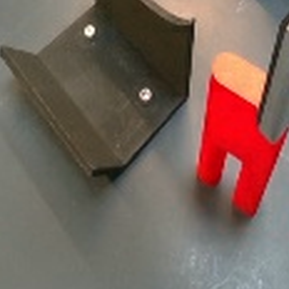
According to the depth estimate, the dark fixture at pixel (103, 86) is 34.0 cm from the camera.
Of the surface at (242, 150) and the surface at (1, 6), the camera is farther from the surface at (1, 6).
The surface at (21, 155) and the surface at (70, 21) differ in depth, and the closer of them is the surface at (21, 155).
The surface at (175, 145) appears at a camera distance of 32.4 cm.
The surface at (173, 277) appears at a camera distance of 28.4 cm.
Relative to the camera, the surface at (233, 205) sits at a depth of 30.3 cm.
